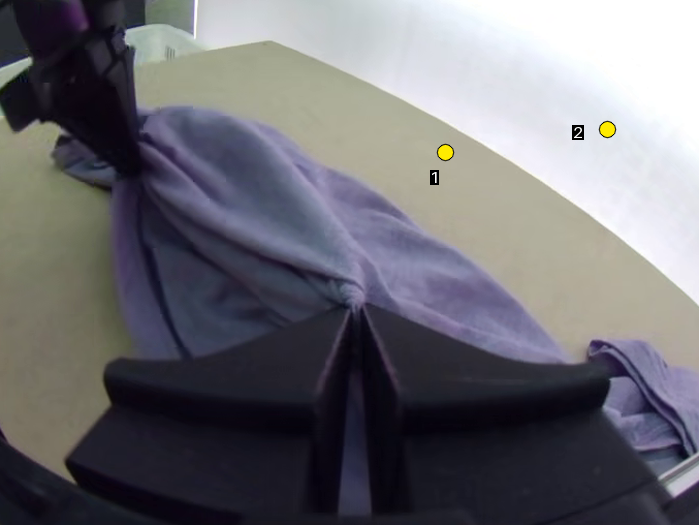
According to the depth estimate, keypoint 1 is 34.2 centimetres from the camera.
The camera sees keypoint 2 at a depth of 30.0 centimetres.
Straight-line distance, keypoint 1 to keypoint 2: 19.9 centimetres.
